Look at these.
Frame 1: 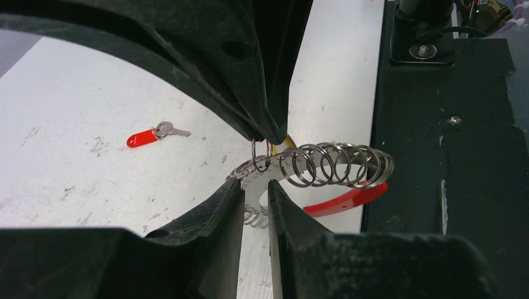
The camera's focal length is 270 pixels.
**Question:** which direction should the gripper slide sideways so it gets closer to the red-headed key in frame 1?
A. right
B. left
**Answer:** B.

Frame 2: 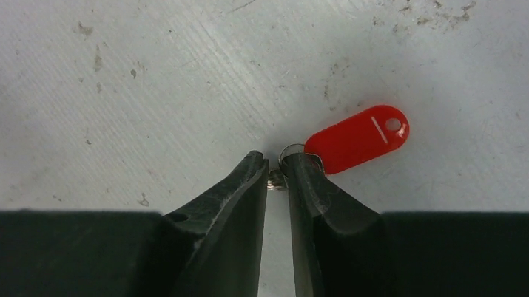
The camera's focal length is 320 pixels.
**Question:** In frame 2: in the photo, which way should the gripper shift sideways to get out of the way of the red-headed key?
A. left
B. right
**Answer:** A.

